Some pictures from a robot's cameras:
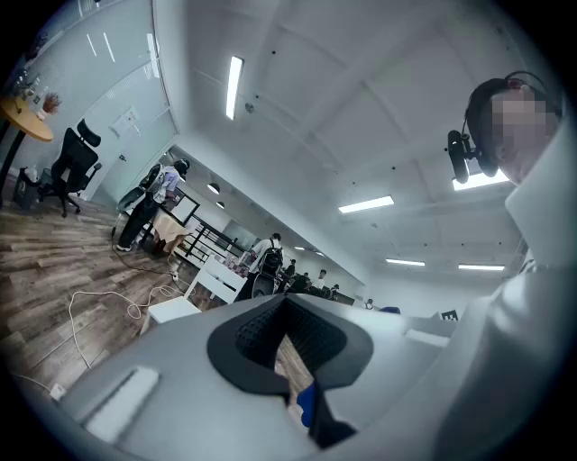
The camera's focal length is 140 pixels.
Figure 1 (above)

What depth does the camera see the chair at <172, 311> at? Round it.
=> Roughly 0.7 meters
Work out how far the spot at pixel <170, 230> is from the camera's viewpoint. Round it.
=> Roughly 1.8 meters
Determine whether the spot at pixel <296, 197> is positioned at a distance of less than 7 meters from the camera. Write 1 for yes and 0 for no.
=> 1
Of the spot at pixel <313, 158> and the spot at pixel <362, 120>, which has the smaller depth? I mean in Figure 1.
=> The spot at pixel <362, 120>
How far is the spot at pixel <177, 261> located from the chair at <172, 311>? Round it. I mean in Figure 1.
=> Roughly 2.2 meters
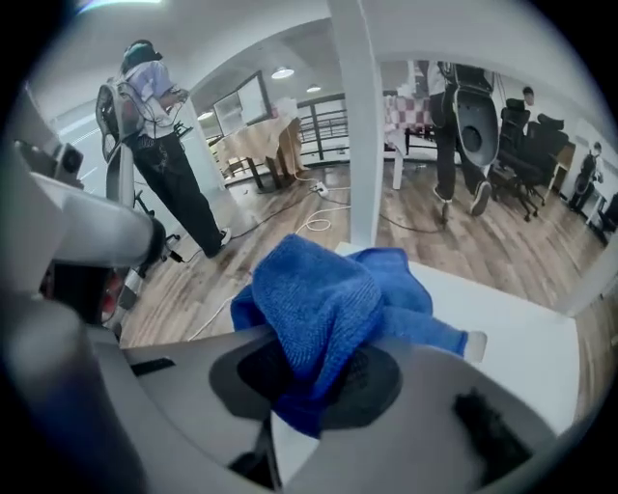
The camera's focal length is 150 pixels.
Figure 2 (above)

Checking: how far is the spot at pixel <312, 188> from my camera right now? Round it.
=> Roughly 1.5 meters
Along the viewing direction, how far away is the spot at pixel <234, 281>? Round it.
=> Roughly 0.8 meters
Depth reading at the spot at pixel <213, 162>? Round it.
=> Roughly 2.2 meters
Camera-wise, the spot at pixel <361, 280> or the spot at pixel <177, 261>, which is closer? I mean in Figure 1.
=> The spot at pixel <177, 261>
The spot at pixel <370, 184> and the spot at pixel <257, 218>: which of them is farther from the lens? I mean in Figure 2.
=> The spot at pixel <257, 218>
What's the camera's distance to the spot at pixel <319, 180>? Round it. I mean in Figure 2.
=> Roughly 1.6 meters
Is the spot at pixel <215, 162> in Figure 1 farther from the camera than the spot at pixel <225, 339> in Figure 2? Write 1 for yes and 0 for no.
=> 1
